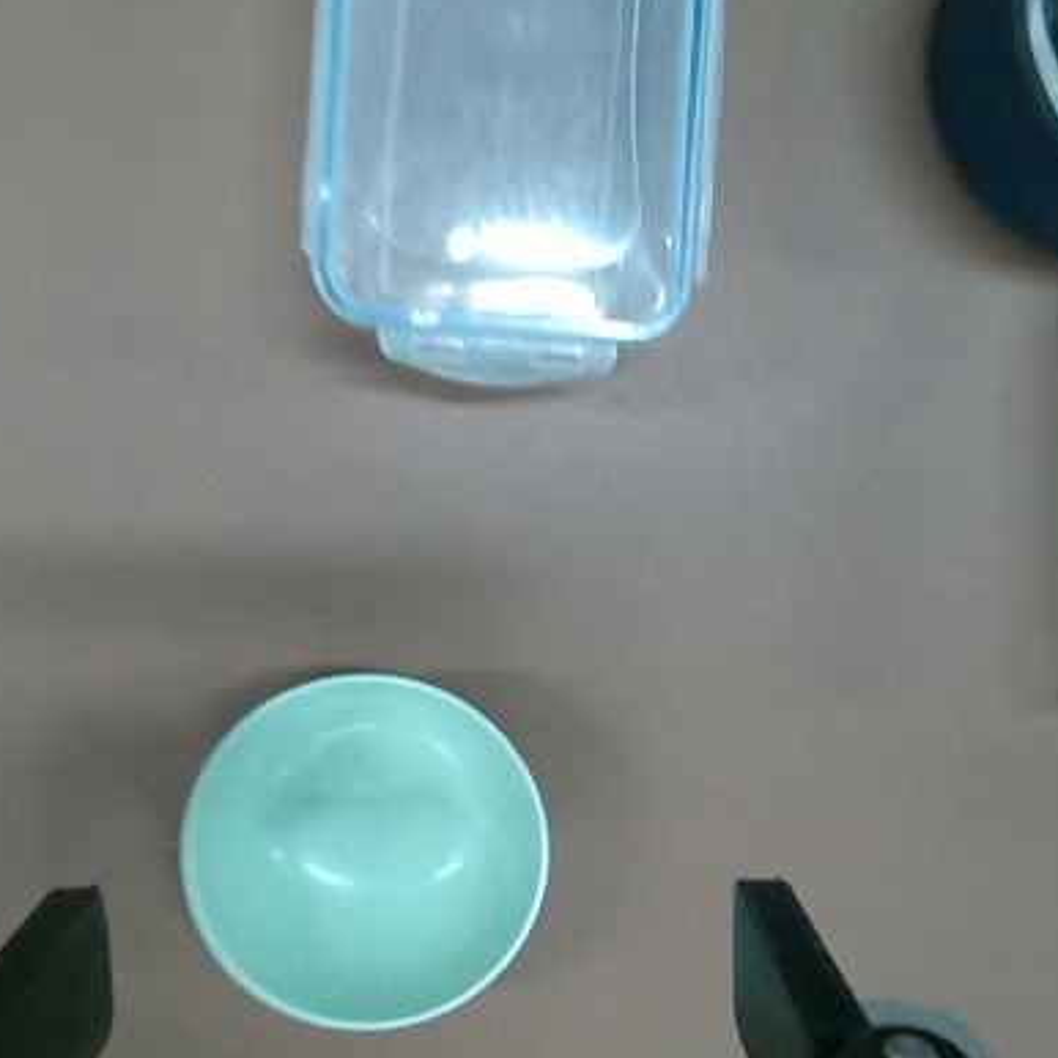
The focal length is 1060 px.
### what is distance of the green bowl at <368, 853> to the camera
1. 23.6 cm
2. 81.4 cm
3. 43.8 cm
3

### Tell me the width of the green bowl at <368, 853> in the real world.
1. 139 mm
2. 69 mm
1

